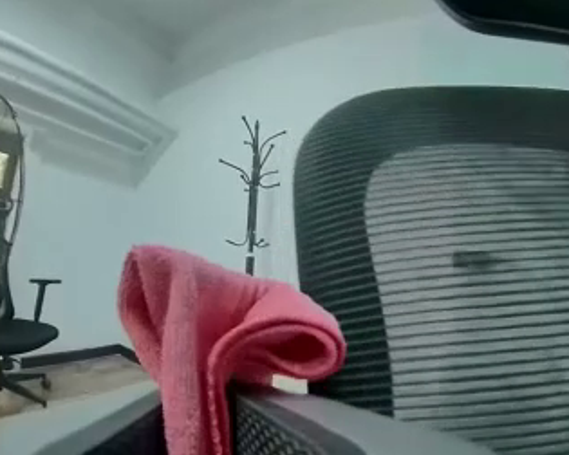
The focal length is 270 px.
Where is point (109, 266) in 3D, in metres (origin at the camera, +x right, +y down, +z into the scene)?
(-1.479, 0.323, 1.974)

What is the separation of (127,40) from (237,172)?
1.82 metres

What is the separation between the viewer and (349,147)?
0.18 meters

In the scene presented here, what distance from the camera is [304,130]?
1653mm

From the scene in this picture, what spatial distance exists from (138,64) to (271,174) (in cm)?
184.9

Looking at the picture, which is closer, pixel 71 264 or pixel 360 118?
pixel 360 118

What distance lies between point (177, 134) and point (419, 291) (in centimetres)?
235.8

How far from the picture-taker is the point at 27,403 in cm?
84.9

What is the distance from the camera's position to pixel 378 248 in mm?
160

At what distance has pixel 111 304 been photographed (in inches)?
76.83

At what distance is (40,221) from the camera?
148.8cm

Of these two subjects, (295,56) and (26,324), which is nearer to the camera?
(26,324)

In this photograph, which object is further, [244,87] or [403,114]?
[244,87]

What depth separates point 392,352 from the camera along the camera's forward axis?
0.14m

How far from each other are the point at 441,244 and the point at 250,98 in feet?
6.54

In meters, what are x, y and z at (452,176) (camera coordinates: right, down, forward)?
(0.102, -0.031, 0.160)

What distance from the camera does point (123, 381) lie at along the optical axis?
1488 millimetres

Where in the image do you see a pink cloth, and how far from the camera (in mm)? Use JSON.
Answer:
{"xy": [219, 325], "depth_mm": 92}
